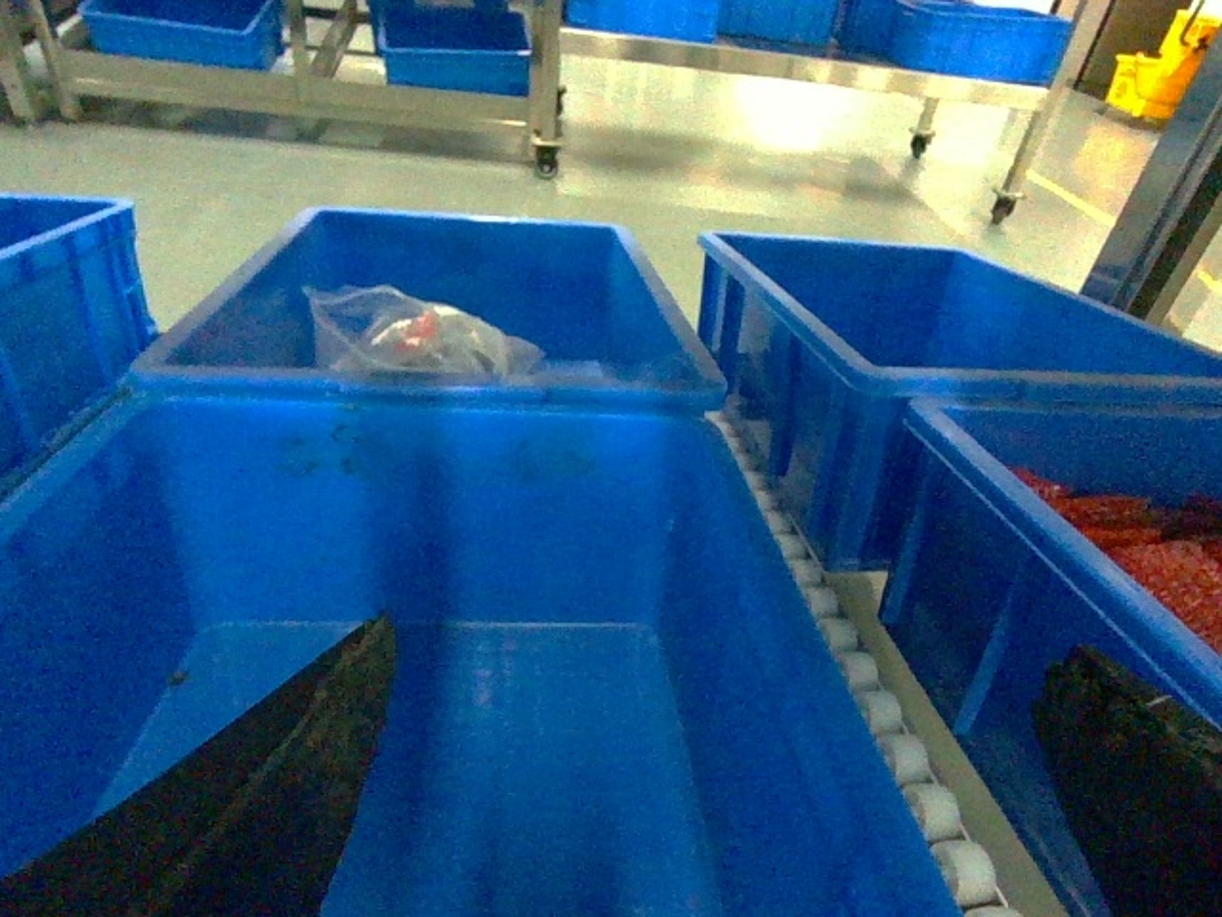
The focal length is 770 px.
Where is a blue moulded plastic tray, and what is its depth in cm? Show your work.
Pixel: (239, 342)
Opposite edges: (213, 294), (686, 322)
Span in the image = √((686 − 213)² + (322 − 294)²) = 474 px
True span ≈ 34.7 cm
Depth = focal length × true span / span in the image = 770 × 34.7 / 474 = 56.4 cm
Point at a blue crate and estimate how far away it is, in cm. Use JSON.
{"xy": [825, 333], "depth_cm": 57.0}
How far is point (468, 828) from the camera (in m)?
0.389
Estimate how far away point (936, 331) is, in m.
0.976
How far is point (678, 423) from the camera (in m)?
0.452
